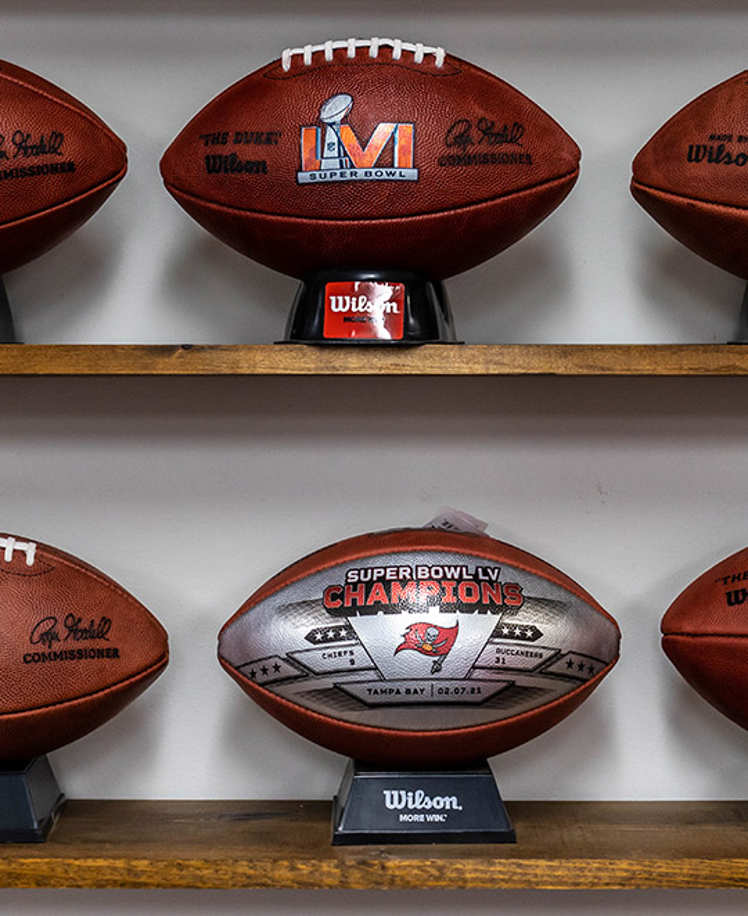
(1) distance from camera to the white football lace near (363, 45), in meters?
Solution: 1.122 meters
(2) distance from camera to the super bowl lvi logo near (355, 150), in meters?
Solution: 1.084 meters
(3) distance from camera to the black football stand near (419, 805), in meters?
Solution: 1.133 meters
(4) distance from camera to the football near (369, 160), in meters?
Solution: 1.084 meters
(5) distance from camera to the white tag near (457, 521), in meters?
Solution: 1.200 meters
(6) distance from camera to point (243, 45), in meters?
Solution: 1.267 meters
